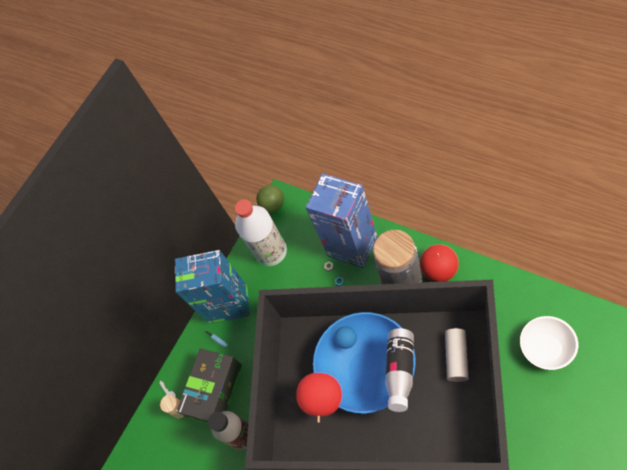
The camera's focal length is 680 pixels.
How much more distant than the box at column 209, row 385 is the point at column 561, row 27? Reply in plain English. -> The extra depth of the point at column 561, row 27 over the box at column 209, row 385 is 3.7 ft.
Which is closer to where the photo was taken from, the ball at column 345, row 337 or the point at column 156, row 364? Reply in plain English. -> Of the ball at column 345, row 337 and the point at column 156, row 364, the shallower in depth is the ball at column 345, row 337.
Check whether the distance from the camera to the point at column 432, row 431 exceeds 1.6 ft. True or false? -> True
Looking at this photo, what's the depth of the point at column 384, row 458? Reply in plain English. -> The estimated depth of the point at column 384, row 458 from the camera is 3.8 ft.
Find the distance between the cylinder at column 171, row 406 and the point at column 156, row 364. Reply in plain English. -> Straight-line distance, the cylinder at column 171, row 406 to the point at column 156, row 364: 2.1 ft.
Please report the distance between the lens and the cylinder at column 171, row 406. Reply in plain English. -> From the look of it, the cylinder at column 171, row 406 is 4.0 ft from the camera.
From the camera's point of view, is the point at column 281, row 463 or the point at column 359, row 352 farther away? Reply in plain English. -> Comparing the point at column 359, row 352 with the point at column 281, row 463, the object at greater depth is the point at column 359, row 352.
